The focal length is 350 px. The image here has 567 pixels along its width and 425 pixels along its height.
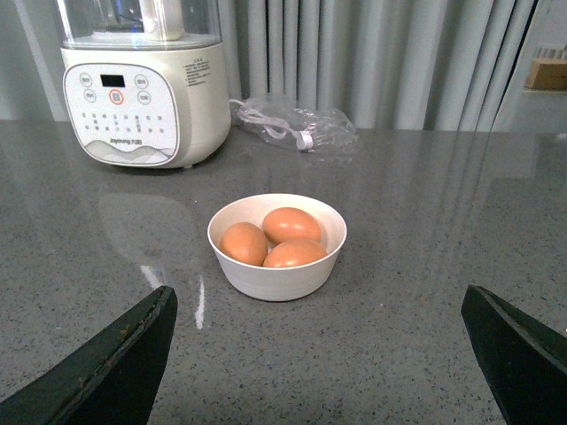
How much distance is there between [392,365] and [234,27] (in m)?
0.614

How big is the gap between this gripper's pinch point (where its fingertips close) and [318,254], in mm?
185

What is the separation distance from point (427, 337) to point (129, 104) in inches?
16.49

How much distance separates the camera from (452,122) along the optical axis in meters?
0.710

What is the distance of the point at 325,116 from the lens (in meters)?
0.610

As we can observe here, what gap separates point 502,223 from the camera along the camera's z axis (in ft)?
1.316

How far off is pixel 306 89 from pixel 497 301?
2.154 ft

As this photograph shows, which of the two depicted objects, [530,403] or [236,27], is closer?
[530,403]

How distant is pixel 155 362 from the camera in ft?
0.289

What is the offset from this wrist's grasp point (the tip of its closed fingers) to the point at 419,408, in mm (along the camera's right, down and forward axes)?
(75, 95, 114)

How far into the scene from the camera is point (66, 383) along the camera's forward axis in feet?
0.208

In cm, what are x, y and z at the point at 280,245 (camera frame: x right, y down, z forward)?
(-0.3, 2.4, 29.0)

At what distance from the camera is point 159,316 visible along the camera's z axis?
0.089m

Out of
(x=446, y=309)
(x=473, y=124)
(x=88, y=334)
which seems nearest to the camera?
(x=88, y=334)

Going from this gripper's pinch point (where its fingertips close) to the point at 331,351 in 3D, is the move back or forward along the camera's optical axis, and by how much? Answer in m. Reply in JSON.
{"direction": "forward", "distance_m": 0.150}

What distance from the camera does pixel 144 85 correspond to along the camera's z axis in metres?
0.427

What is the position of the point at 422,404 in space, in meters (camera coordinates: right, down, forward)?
(0.085, 0.116, 0.216)

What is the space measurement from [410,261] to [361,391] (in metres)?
0.154

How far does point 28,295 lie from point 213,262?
0.512 feet

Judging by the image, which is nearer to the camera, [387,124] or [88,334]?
[88,334]

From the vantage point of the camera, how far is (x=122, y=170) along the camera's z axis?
1.718ft

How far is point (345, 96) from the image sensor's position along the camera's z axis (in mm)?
714

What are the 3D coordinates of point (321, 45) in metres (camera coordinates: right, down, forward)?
(0.068, -0.315, 0.644)

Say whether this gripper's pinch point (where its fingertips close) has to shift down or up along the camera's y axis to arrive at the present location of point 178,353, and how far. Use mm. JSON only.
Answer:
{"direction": "down", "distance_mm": 74}

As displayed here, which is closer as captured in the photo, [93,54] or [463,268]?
[463,268]

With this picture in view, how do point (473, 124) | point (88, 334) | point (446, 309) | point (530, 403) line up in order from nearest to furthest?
point (530, 403) < point (88, 334) < point (446, 309) < point (473, 124)

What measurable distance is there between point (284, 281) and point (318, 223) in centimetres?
8.7
